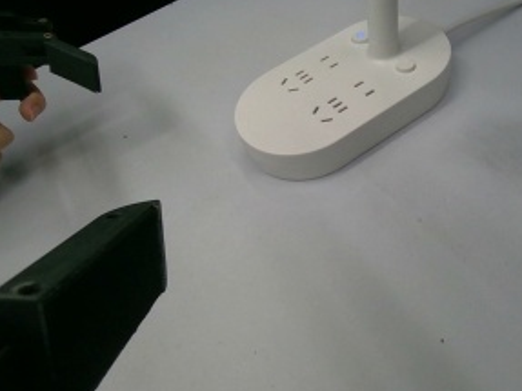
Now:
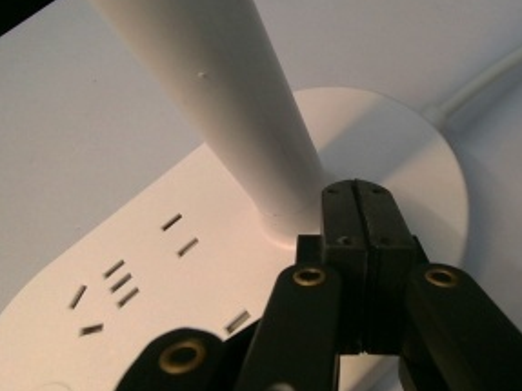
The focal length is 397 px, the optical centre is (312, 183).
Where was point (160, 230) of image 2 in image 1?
[320, 60]
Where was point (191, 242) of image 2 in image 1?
[335, 64]
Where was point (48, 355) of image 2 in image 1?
[274, 98]
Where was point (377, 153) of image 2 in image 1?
[417, 37]
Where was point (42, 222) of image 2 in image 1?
[231, 78]
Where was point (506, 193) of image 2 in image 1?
[470, 68]
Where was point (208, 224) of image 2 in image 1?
[342, 59]
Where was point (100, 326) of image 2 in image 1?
[297, 89]
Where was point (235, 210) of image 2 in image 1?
[355, 54]
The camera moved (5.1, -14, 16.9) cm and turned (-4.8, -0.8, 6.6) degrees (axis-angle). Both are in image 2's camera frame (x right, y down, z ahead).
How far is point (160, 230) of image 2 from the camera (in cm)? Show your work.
Match in image 1: (320, 60)
Lens distortion: small
Without the rotation = (320, 60) rotated by (4.8, 0.8, -6.6) degrees = (309, 22)
Shift in y = 22 - 230 = -208 px
Pixels from centre = 22 - 183 = -161 px
Depth = (focal length * move down - pixels from centre * move ahead) / shift = (397 * (-14) - (-161) * 16.9) / (-208) = (-5558 - (-2720.9)) / (-208) = -2837.1 / (-208) = 13.6 cm
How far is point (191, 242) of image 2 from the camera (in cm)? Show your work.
Match in image 1: (335, 64)
Lens distortion: small
Without the rotation = (335, 64) rotated by (4.8, 0.8, -6.6) degrees = (325, 24)
Shift in y = 24 - 242 = -218 px
Pixels from centre = 24 - 183 = -159 px
Depth = (focal length * move down - pixels from centre * move ahead) / shift = (397 * (-14) - (-159) * 16.9) / (-218) = (-5558 - (-2687.1)) / (-218) = -2870.9 / (-218) = 13.2 cm
